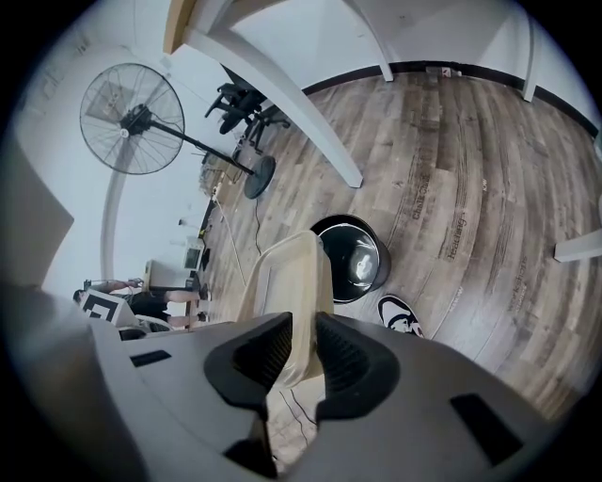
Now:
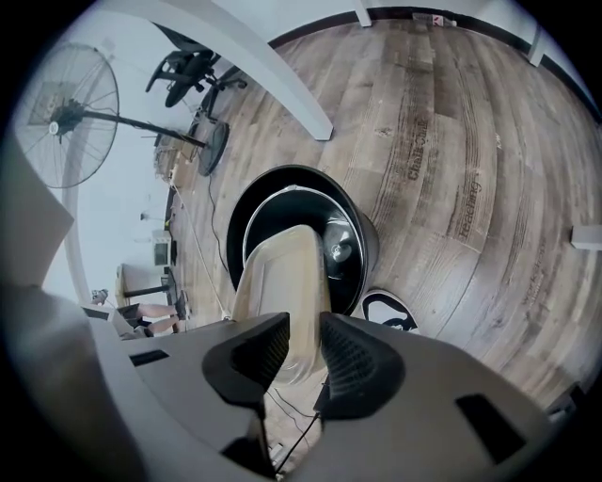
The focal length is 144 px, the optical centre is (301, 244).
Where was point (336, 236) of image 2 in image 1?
[361, 256]
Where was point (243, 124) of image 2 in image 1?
[288, 162]
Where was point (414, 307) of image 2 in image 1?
[416, 308]
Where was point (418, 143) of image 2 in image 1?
[421, 193]
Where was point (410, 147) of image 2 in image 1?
[415, 196]
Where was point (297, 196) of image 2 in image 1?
[343, 229]
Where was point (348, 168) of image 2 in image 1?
[372, 209]
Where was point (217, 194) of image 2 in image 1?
[263, 215]
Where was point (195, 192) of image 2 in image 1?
[238, 210]
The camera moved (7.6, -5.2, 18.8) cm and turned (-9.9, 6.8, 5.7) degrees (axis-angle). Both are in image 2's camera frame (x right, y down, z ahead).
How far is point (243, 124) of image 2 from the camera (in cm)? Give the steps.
Same point in image 1: (288, 162)
Lens distortion: too large to triangulate
Estimated depth ~ 71.4 cm
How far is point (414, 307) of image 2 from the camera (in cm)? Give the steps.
Same point in image 1: (416, 308)
Lens distortion: too large to triangulate
Estimated depth ~ 31.3 cm
